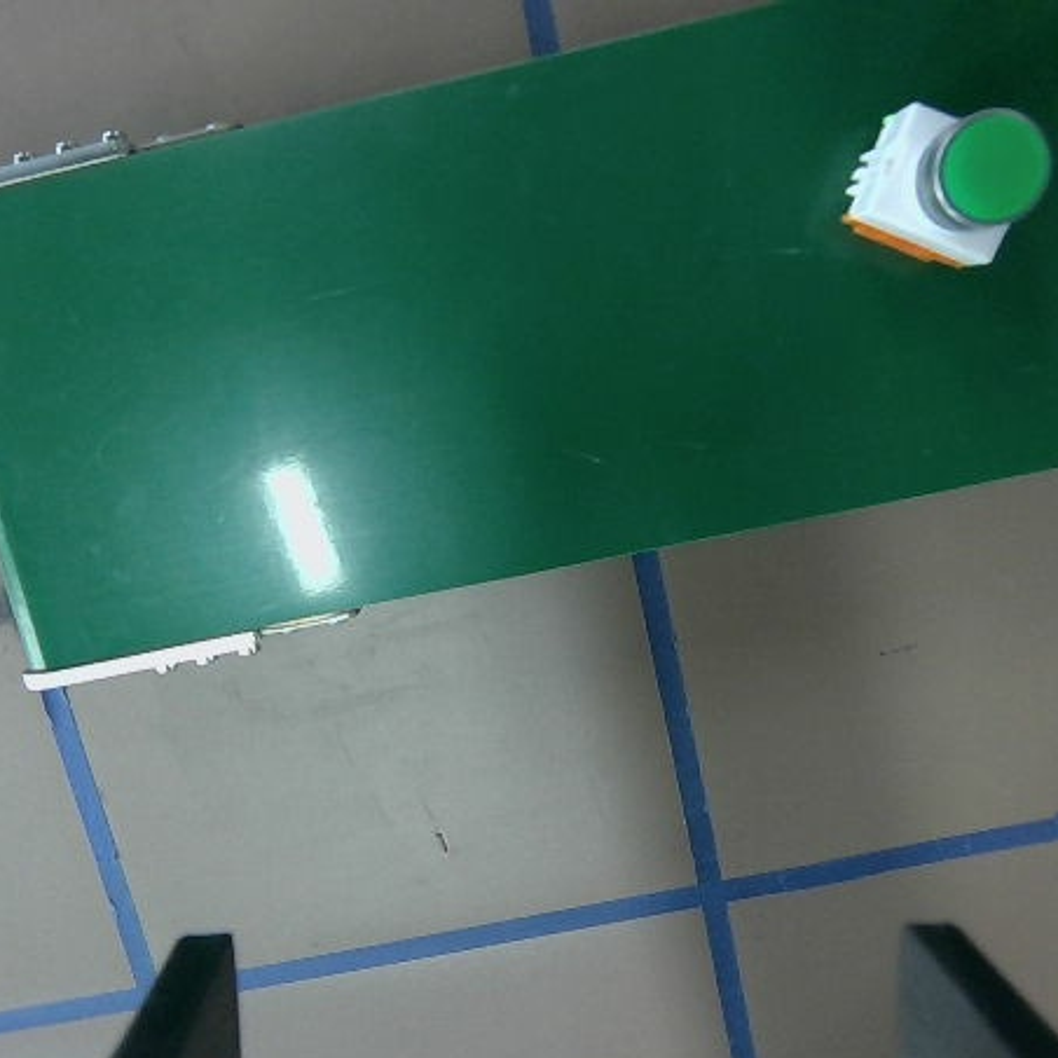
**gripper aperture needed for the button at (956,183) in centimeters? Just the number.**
2.9

